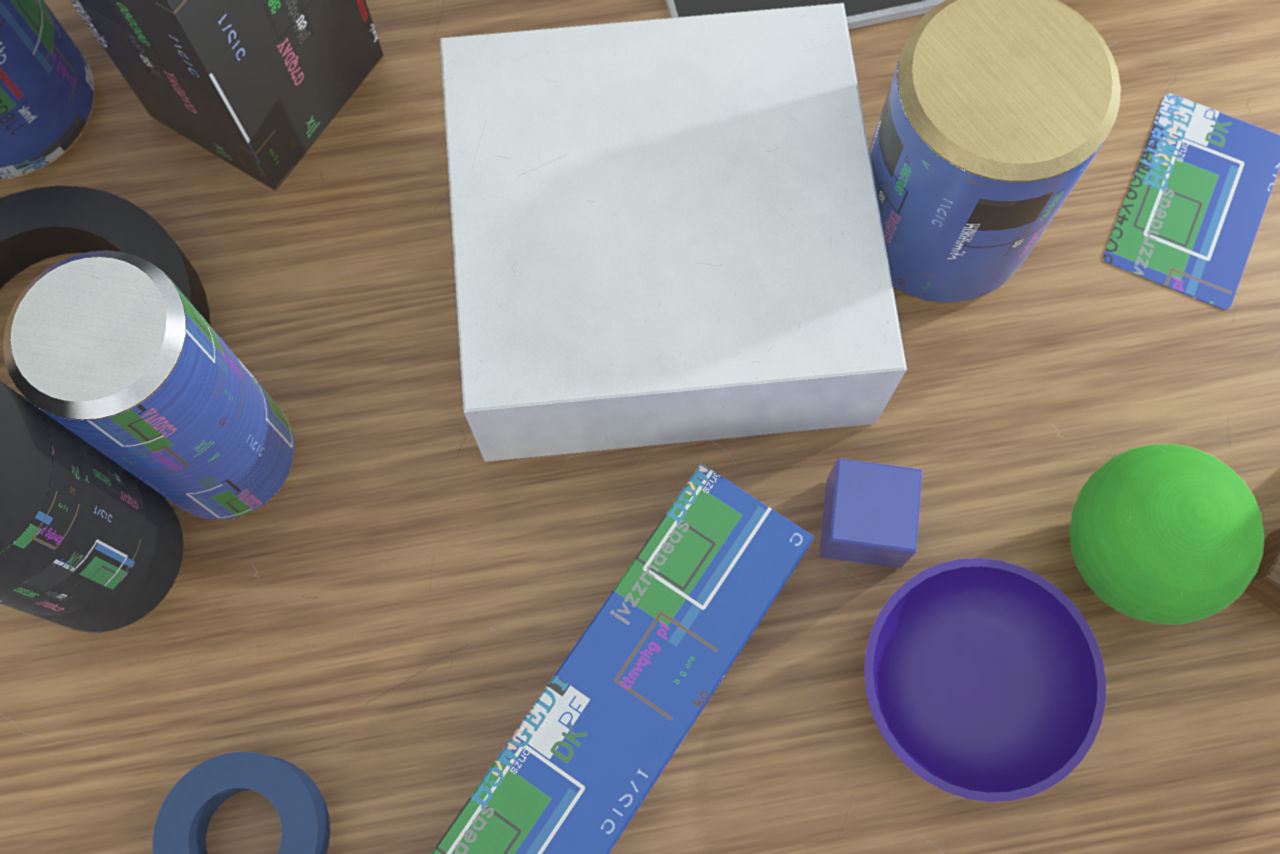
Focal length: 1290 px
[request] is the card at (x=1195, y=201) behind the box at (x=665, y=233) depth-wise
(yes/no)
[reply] Yes.
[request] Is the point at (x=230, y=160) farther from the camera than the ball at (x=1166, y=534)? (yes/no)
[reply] Yes.
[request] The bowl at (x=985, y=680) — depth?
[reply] Roughly 0.473 m.
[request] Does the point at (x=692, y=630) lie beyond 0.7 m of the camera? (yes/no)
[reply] No.
